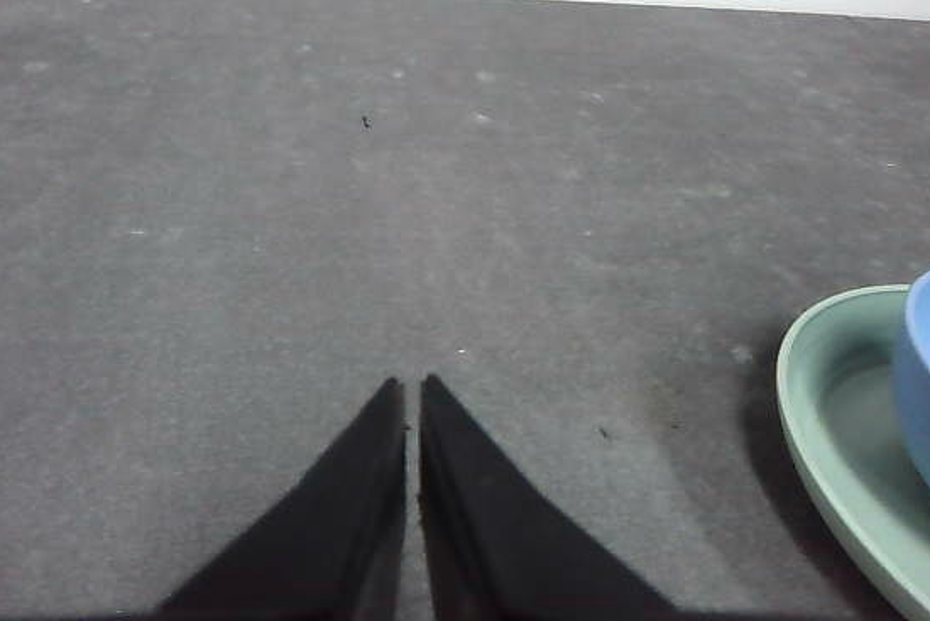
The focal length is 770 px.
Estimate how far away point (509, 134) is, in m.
0.488
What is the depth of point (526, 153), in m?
0.466
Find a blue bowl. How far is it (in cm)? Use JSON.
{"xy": [917, 354], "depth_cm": 23.8}
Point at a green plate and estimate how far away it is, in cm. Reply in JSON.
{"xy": [834, 388], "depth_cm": 30.5}
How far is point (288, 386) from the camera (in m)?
0.286
